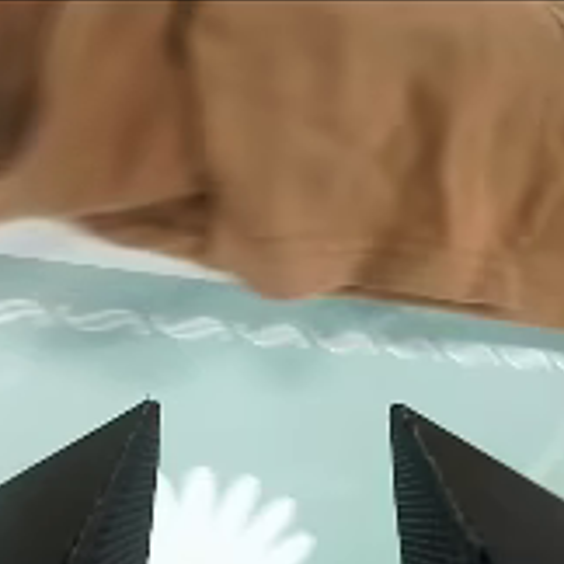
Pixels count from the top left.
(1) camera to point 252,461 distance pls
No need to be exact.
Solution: roughly 13 inches
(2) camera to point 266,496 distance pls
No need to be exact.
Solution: roughly 13 inches
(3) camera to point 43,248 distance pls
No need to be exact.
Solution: roughly 11 inches
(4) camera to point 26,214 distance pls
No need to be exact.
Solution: roughly 11 inches
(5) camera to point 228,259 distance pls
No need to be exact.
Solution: roughly 12 inches
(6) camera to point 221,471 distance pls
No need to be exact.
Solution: roughly 13 inches
